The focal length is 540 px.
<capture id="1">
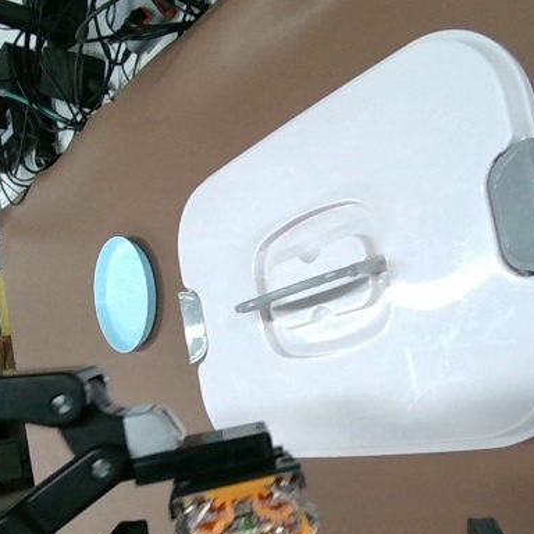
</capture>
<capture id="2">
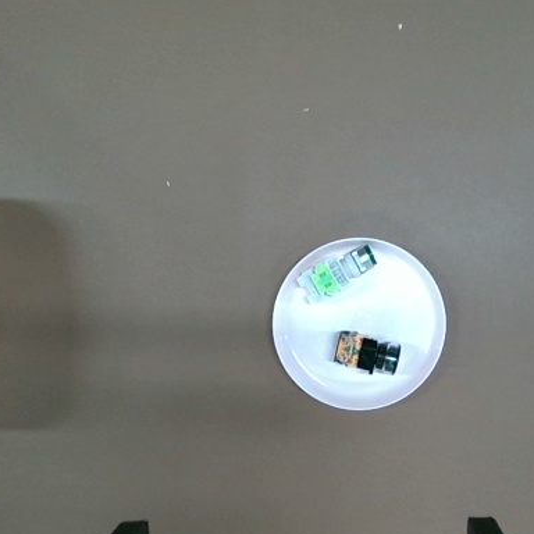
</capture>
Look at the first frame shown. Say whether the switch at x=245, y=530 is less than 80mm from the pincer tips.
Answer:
yes
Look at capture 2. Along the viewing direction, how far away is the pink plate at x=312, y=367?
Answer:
I'd estimate 586mm.
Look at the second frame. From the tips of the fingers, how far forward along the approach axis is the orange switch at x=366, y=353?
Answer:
397mm or so.
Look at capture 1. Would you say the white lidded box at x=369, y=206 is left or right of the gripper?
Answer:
For the white lidded box at x=369, y=206, it's right.
